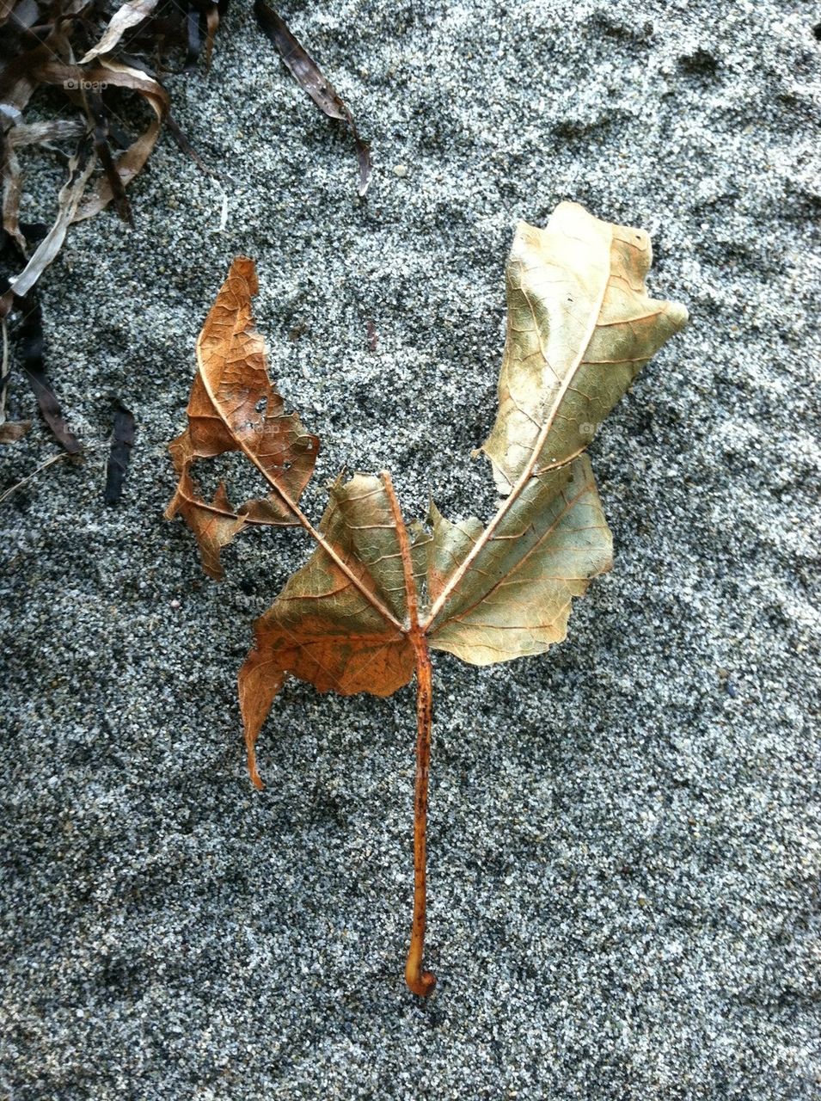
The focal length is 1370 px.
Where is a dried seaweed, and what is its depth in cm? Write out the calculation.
Pixel: (39, 372)
Endpoints: (22, 299), (70, 454)
Span in the image = √((70 - 22)² + (454 - 299)²) = 162 px
True span ≈ 3.4 cm
Depth = focal length · true span / span in the image = 1370 · 3.4 / 162 = 28.8 cm
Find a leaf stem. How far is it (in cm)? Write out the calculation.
Pixel: (421, 757)
Endpoints: (386, 475), (426, 994)
Span in the image = √((426 - 386)² + (994 - 475)²) = 521 px
True span ≈ 10.2 cm
Depth = focal length · true span / span in the image = 1370 · 10.2 / 521 = 26.8 cm
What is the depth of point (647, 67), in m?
0.30
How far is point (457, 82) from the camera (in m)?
0.30
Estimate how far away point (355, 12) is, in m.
0.30
